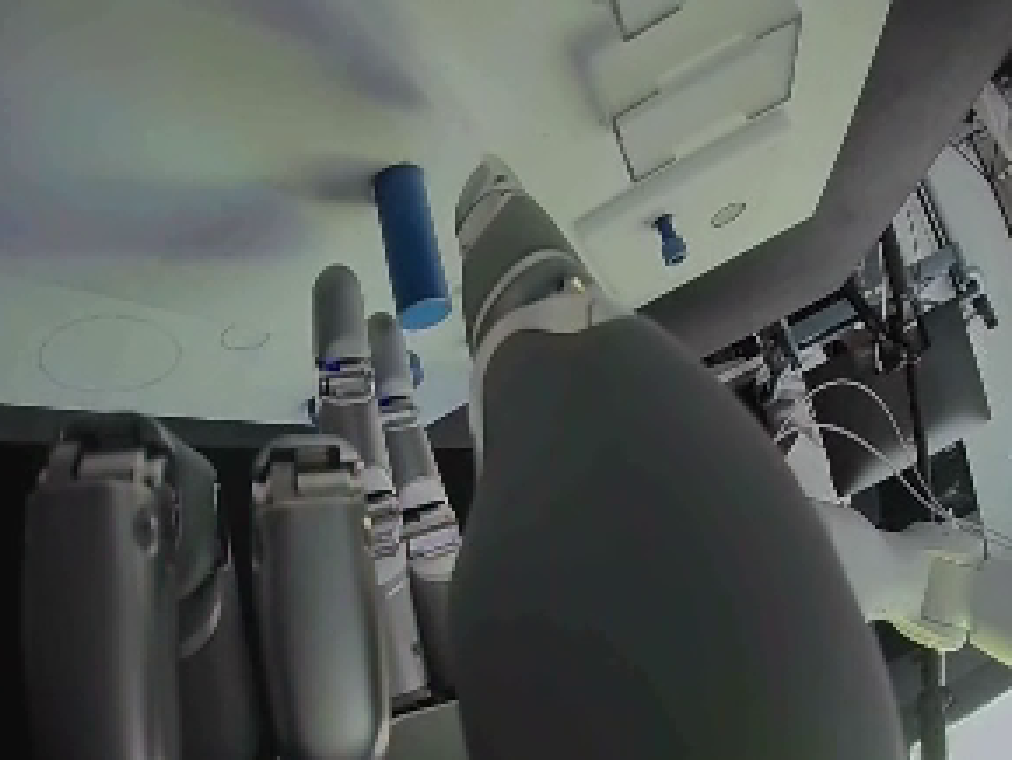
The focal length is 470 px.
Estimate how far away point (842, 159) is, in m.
0.246
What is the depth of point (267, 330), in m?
0.194
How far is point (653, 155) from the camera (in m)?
0.151
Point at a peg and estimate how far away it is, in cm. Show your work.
Pixel: (414, 243)
Opposite edges: (395, 166), (427, 327)
Apparent size = √((427 − 395)² + (327 − 166)²) = 164 px
True size ≈ 4.6 cm
Depth = focal length × true size ÷ apparent size = 470 × 4.6 ÷ 164 = 13.2 cm
